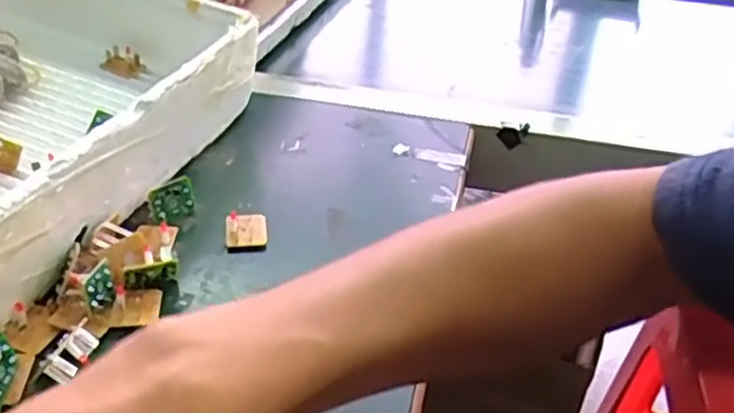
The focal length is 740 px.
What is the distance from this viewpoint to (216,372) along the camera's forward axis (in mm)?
237

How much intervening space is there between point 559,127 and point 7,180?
16.27 inches

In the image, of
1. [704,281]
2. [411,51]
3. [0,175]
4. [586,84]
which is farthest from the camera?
[586,84]

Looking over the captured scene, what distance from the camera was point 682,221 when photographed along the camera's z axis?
303 millimetres

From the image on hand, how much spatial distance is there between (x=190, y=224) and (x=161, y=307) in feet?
0.254

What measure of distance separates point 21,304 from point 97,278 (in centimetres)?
3.9

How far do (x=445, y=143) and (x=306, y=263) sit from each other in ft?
0.467

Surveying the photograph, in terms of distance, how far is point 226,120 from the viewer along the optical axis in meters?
0.548

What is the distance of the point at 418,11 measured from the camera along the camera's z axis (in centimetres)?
105.7

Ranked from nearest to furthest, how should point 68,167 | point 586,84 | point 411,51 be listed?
1. point 68,167
2. point 411,51
3. point 586,84

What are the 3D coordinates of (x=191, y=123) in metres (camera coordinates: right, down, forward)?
(-0.119, -0.056, 0.498)

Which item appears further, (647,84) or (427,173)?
(647,84)

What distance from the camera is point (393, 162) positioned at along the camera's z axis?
21.07 inches

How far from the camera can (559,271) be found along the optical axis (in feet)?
1.009

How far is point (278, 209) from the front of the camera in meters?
0.525

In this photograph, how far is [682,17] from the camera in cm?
105.4

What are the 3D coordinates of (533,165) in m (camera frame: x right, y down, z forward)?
(0.132, -0.032, 0.594)

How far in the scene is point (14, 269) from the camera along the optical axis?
35.8 cm

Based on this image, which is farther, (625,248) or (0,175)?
(0,175)

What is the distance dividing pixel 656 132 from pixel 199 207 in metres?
1.183

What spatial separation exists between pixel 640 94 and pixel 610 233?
1094 mm

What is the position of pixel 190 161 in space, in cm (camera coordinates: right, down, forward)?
(-12.4, -3.2, 51.6)

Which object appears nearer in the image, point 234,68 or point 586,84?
point 234,68
